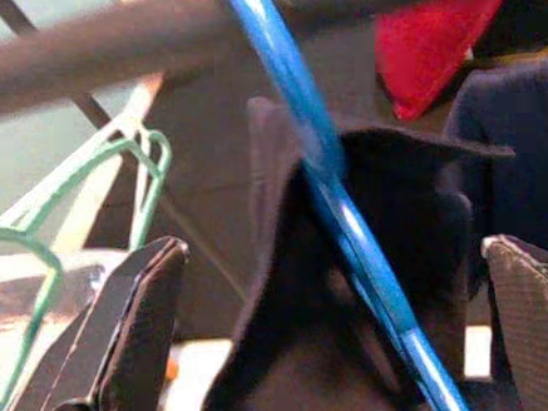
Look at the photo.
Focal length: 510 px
For this image, determine the depth of the surface at (437, 369). In inches, please.
5.2 inches

Check: the surface at (513, 295) nearer than 8 inches to camera?
Yes

So how far away from us is the surface at (289, 351) in this picture? In inches, please.
4.7 inches

How far is the surface at (245, 20) from me, looking through this camera? In inches, please.
4.2 inches

i need the depth for the surface at (77, 55)
In inches, please.
4.9 inches

I need to know if the surface at (331, 358) is closer than 2 inches to the camera.
No

How far into the scene is the surface at (139, 282), counting from the camera? In inches, please.
3.6 inches

